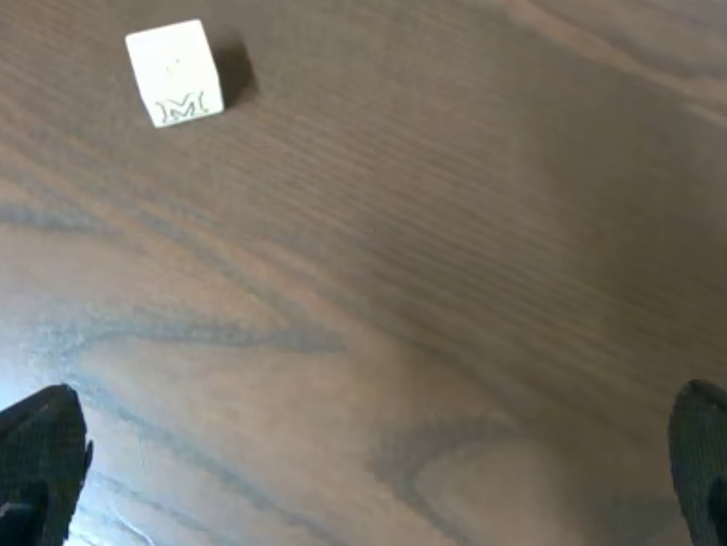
Input: the block at pixel column 171, row 52, width
1. 30 millimeters 2. 51 millimeters
Output: 1.
